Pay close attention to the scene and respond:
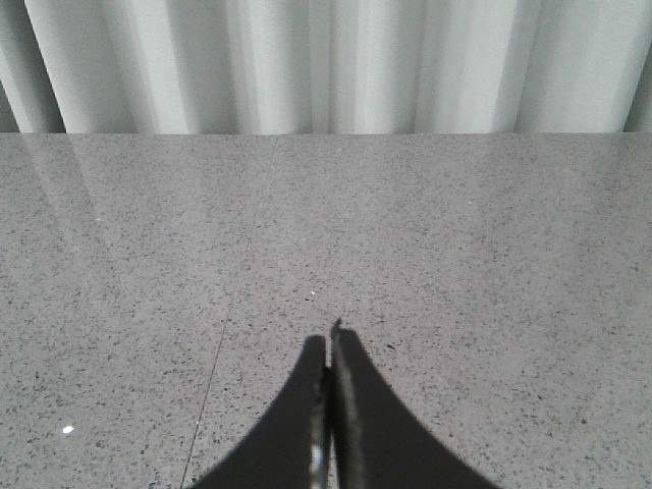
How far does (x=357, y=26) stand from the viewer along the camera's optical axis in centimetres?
59.4

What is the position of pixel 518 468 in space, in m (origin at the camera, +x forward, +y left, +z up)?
(0.288, -0.111, -0.134)

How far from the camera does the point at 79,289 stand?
1.365ft

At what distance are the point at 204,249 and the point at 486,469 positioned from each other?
28.9 centimetres

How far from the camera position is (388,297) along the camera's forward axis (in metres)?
0.401

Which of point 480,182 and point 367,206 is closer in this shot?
point 367,206

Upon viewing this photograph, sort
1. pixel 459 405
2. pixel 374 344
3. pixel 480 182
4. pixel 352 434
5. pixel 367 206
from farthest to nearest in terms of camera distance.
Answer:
pixel 480 182 → pixel 367 206 → pixel 374 344 → pixel 459 405 → pixel 352 434

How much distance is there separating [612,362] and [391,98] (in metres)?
0.407

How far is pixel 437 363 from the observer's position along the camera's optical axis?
348 mm

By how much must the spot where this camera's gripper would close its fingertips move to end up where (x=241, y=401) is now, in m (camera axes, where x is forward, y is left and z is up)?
(0.209, 0.055, -0.077)

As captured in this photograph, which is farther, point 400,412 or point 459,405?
point 459,405

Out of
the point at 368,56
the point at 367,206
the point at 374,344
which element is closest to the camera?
the point at 374,344

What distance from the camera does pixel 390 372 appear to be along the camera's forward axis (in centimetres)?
34.2

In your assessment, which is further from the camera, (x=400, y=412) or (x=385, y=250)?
(x=385, y=250)

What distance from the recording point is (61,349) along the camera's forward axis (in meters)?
0.364

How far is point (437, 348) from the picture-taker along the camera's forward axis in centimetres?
35.9

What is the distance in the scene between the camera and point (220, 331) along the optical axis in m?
0.375

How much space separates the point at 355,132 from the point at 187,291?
35.5 centimetres

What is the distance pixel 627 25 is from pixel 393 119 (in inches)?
11.01

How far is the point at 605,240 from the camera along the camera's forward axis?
461mm

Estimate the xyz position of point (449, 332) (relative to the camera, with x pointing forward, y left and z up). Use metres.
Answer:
(0.371, -0.094, -0.074)

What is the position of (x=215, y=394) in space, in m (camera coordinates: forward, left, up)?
(0.330, 0.070, -0.106)

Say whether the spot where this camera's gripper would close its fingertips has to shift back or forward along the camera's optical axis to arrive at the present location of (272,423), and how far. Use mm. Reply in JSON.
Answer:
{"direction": "back", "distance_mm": 39}

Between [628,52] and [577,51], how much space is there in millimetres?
54

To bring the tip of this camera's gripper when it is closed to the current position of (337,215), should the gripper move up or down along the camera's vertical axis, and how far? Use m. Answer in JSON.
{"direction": "up", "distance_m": 0.049}

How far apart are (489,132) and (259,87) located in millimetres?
305

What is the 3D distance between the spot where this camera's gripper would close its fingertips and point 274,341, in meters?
0.257
